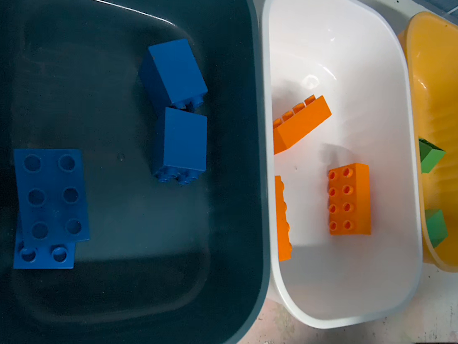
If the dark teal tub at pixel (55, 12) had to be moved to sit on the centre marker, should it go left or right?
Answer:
Right
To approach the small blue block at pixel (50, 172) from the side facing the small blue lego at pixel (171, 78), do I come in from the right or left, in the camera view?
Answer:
Right
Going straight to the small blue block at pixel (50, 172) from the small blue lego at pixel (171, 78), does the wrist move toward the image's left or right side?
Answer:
Left
